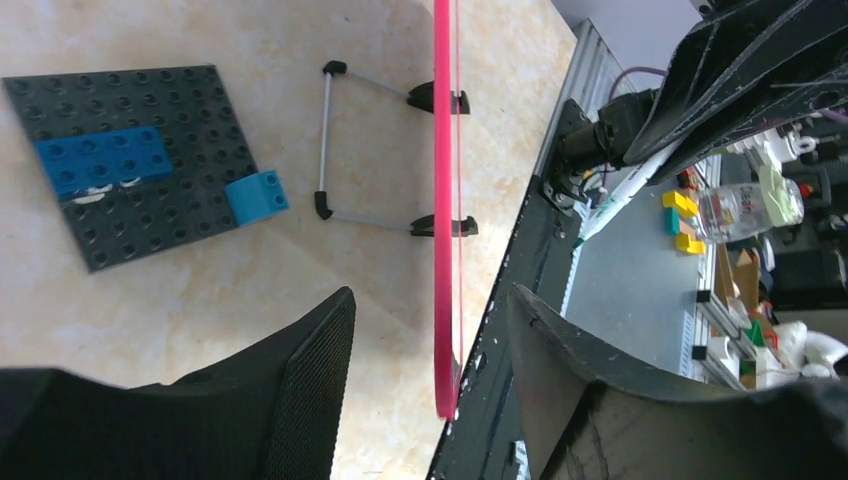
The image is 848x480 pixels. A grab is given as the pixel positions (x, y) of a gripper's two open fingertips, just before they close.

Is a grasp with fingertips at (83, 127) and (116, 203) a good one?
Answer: Yes

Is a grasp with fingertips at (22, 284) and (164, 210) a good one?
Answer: No

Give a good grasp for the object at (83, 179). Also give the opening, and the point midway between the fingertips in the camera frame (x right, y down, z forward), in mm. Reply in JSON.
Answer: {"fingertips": [[89, 124], [124, 204]], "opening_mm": 55, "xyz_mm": [-209, -49, 276]}

